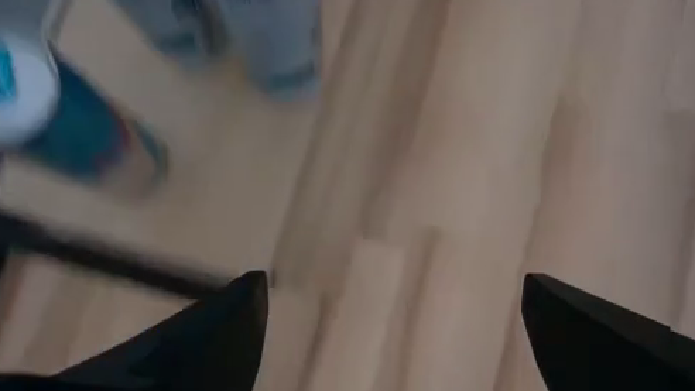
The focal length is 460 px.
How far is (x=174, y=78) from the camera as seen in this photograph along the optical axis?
331mm

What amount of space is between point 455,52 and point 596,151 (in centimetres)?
14.5

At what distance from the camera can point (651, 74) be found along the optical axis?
0.39m

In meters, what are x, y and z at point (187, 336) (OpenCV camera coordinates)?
(-0.025, 0.022, 0.070)

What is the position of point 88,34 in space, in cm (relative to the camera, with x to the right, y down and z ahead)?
(-18.4, -11.4, 33.6)

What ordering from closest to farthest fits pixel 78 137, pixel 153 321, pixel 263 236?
1. pixel 78 137
2. pixel 263 236
3. pixel 153 321

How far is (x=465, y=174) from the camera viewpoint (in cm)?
37.1

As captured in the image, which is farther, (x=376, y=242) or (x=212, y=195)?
(x=376, y=242)

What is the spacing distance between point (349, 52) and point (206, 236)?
191mm

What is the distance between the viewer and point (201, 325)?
74mm

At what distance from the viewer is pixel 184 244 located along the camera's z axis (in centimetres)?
31.0

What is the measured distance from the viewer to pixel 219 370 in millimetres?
75

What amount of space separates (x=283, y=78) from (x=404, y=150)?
127mm

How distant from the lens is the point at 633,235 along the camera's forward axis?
0.37 m

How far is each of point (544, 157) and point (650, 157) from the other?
9.4cm

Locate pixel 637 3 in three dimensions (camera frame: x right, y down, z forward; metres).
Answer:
(0.259, -0.171, 0.403)

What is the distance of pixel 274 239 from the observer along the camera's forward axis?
313 mm

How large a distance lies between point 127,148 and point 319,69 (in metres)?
0.13

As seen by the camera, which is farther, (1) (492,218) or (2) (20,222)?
(1) (492,218)

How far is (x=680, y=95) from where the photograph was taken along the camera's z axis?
15.30 inches

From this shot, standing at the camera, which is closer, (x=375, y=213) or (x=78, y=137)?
(x=78, y=137)

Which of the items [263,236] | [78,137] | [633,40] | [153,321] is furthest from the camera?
[633,40]

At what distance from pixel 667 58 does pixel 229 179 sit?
15.21 inches
